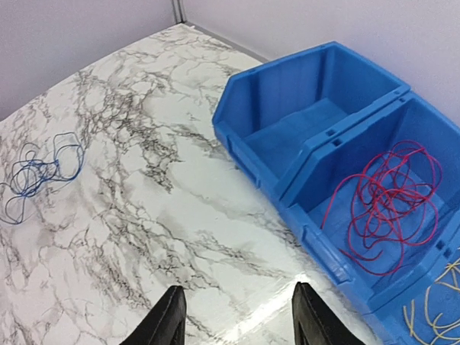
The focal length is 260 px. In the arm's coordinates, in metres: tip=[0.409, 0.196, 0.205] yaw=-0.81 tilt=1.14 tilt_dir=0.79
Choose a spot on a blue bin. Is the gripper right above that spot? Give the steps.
Blue bin: at (284, 107)
Going straight down, the gripper lands at: (249, 328)
Offset right in the image ≈ 0.065 m
Offset up in the image ≈ 0.309 m
Image right, in the arm's axes = (cos(yaw), sin(yaw)) = (cos(-0.81), sin(-0.81)) = (0.689, -0.724)
Image up, in the arm's axes = (-sin(yaw), cos(yaw)) = (0.724, 0.689)
Move = offset right × image right + offset up × image up = 0.065 × (0.689, -0.724) + 0.309 × (0.724, 0.689) = (0.269, 0.166) m
Goal = tip + move = (0.409, 0.196) + (0.269, 0.166) = (0.678, 0.362) m
Length of the move = √(0.269² + 0.166²) = 0.316 m
Lined up (within 0.02 m)? 0.316 ≥ 0.02, so no
